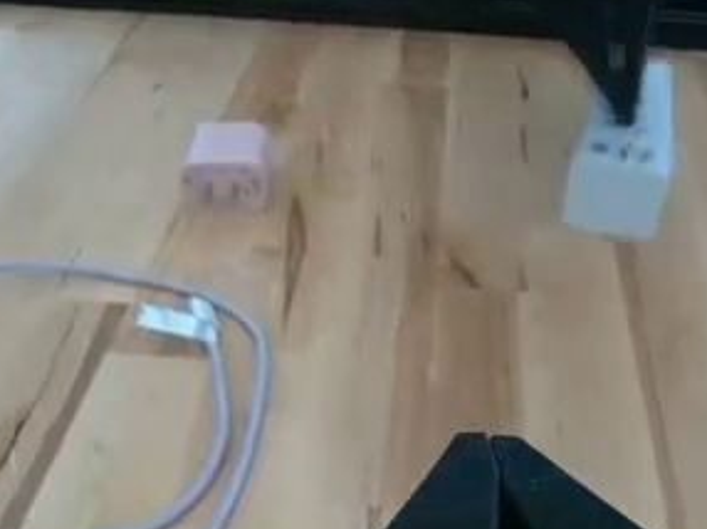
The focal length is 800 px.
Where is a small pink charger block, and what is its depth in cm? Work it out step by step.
Location: (226, 174)
Edge pixels: (190, 157), (273, 168)
Size in pixels = √((273 - 190)² + (168 - 157)²) = 84 px
Real size ≈ 4.3 cm
Depth = focal length · real size / size in pixels = 800 · 4.3 / 84 = 41.0 cm
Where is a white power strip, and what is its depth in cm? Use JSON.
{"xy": [626, 156], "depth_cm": 39.6}
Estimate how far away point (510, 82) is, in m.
0.56
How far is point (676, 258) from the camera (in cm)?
41.7
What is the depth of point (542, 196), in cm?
45.6
